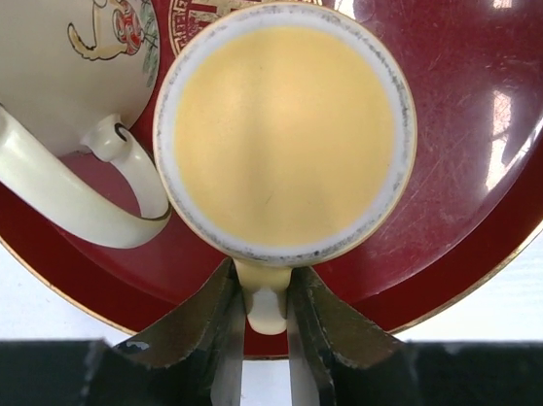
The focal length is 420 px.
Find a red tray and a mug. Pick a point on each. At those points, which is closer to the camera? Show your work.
Red tray: at (517, 49), depth ≈ 17.6 cm
Mug: at (285, 124), depth ≈ 9.1 cm
Comparison: 9.1 < 17.6
Closer to the camera: mug
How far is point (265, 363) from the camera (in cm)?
22.1
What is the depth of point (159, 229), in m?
0.152
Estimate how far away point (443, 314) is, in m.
0.203
